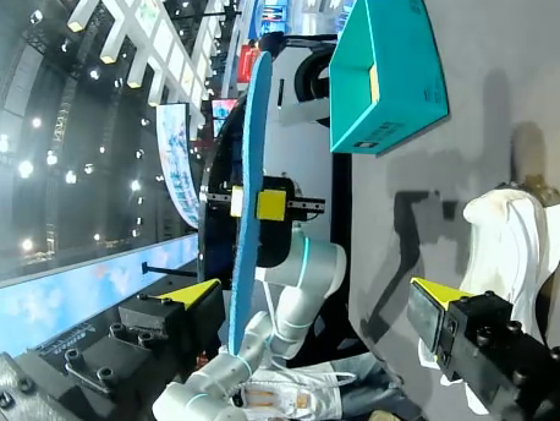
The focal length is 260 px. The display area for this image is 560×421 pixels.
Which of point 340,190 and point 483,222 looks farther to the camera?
point 340,190

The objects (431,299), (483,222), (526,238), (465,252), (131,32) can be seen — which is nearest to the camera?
(431,299)

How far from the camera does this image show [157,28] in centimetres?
558.7

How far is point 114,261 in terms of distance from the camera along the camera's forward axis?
5.51 m

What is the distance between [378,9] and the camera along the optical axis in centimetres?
35.0

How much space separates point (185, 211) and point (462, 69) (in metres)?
7.32

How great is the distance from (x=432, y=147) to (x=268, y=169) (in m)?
2.27

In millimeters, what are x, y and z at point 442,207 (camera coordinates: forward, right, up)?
(397, 286, 2)

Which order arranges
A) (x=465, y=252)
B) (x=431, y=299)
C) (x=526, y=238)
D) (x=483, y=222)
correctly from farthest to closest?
(x=465, y=252)
(x=483, y=222)
(x=526, y=238)
(x=431, y=299)

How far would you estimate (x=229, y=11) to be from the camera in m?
6.48

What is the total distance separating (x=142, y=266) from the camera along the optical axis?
251.82 inches

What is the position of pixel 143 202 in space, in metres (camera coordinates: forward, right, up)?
(6.565, -3.834, 0.158)

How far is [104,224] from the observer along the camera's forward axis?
17.468 ft

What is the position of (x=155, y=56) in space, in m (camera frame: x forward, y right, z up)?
(5.984, -3.802, 4.300)

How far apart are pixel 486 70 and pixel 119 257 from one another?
7159 mm

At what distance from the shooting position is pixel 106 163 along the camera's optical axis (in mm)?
5268

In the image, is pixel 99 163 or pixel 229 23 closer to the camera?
pixel 99 163

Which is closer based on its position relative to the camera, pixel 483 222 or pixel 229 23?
pixel 483 222

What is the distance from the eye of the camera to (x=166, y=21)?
229.32 inches

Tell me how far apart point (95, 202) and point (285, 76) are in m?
5.23

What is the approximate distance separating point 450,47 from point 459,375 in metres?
0.49

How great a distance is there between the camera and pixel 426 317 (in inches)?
3.39

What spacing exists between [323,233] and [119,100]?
6.06 meters
